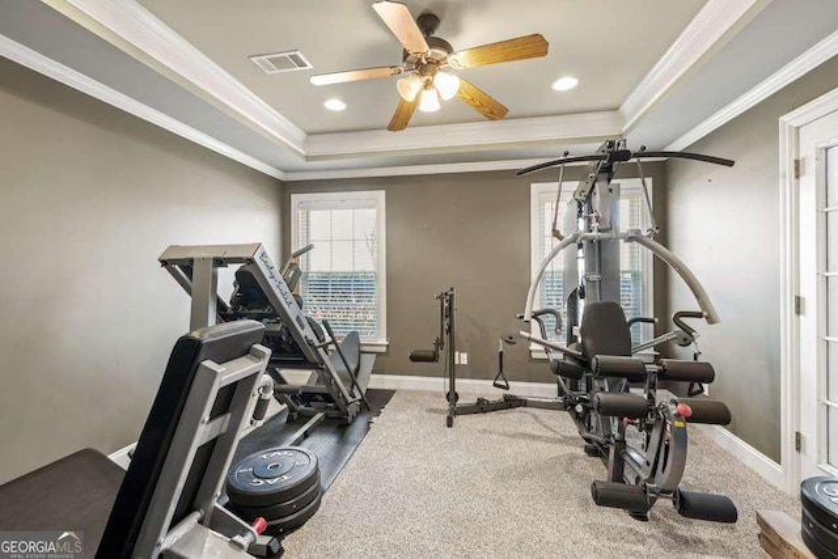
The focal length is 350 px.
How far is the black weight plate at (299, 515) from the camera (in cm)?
182.3
